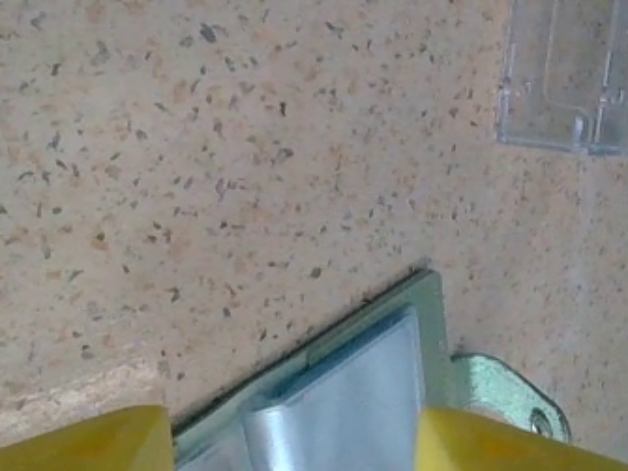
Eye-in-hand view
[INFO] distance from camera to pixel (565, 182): 0.291 meters
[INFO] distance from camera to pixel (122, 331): 0.165 meters
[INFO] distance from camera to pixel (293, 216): 0.194 meters
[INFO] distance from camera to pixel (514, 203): 0.269 meters
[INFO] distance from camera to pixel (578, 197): 0.302 meters
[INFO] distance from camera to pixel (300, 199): 0.194 meters
